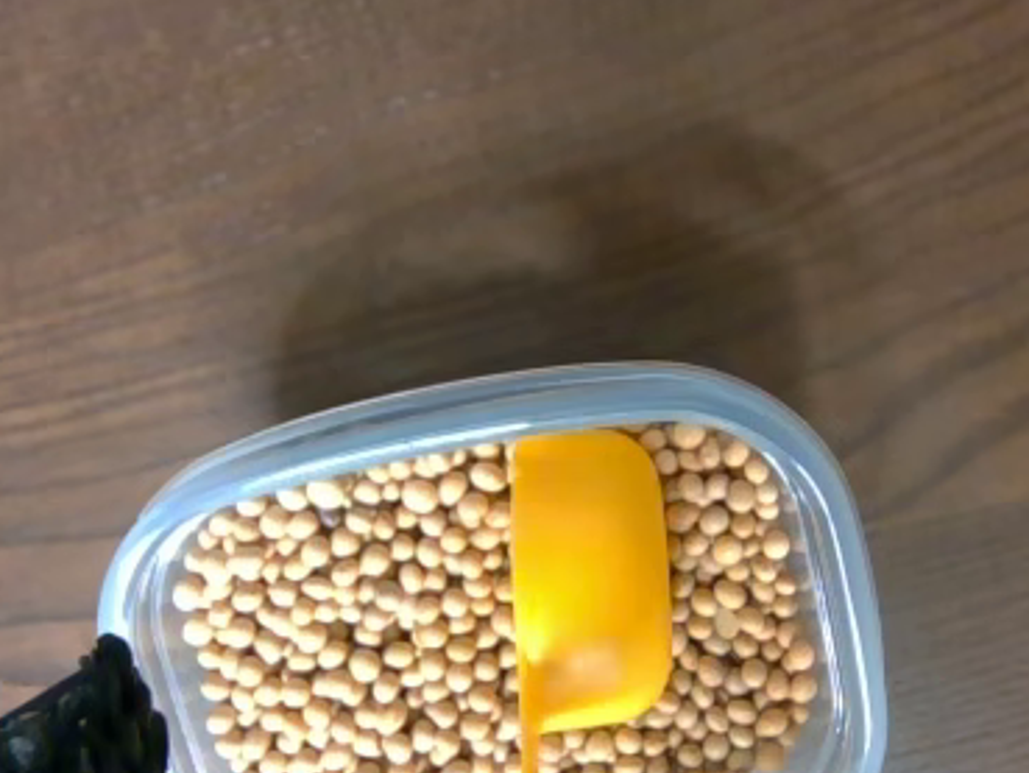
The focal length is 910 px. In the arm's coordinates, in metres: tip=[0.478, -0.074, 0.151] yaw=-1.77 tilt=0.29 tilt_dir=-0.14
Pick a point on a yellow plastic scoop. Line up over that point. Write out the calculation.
Yellow plastic scoop: at (587, 531)
Where the gripper would land: (584, 484)
Offset right in the picture ~ 0.001 m
Offset up in the picture ~ -0.009 m
Picture right, in the arm's axes = (cos(yaw), sin(yaw)) = (cos(-1.77), sin(-1.77)) = (-0.198, -0.980)
Picture up, in the arm's axes = (-sin(yaw), cos(yaw)) = (0.980, -0.198)
Move = offset right * picture right + offset up * picture up = 0.001 * (-0.198, -0.980) + (-0.009) * (0.980, -0.198) = (-0.009, 0.001) m
New position = tip + move = (0.478, -0.074) + (-0.009, 0.001) = (0.469, -0.073) m
Length of the move = sqrt((-0.009)**2 + 0.001**2) = 0.009 m
Lined up before moving (within 0.02 m)? 0.009 < 0.02, so yes
